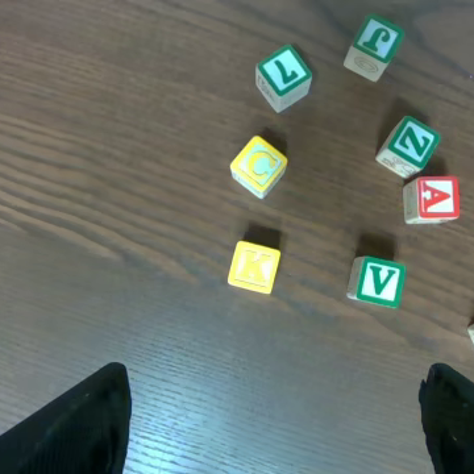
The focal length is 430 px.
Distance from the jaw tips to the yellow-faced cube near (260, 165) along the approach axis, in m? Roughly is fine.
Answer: ~0.22m
